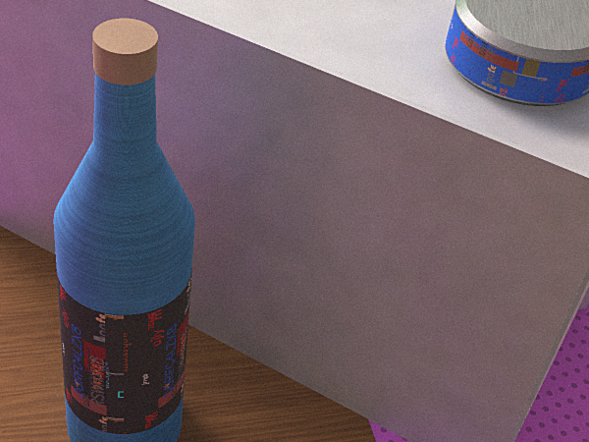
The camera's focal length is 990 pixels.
What is the depth value of the bottle at (124, 266) (meters)? Roughly is fine.
Answer: In camera coordinates, the bottle at (124, 266) has a depth of 0.51 meters.
Guess how far point (76, 186) is from the lens. Give it in meters. Roughly is fine.
Answer: The estimated depth of point (76, 186) from the camera is 0.51 meters.
Depth to the can at (529, 39), please. Give it in meters. Roughly is fine.
Answer: The can at (529, 39) sits 0.51 meters from the camera.
Estimate the camera's range to point (195, 369). Give it in meters. Roughly is fine.
Answer: Along the camera's viewing axis, point (195, 369) is 0.70 meters out.
What's farther from the viewpoint: point (0, 210) or point (326, 184)?
Answer: Of point (0, 210) and point (326, 184), the more distant from the viewpoint is point (0, 210).
